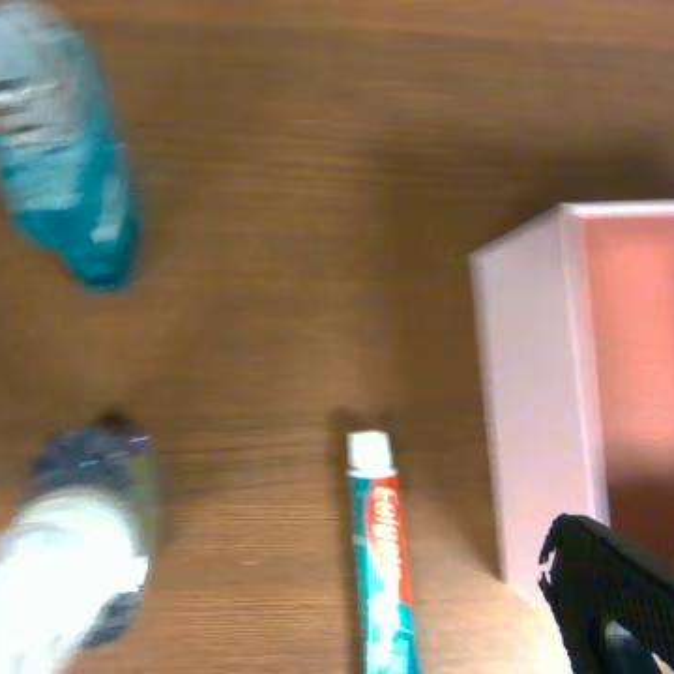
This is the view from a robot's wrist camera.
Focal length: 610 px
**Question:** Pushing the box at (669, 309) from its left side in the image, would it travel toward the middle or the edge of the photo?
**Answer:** the edge

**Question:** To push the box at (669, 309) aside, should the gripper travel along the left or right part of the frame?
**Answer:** right

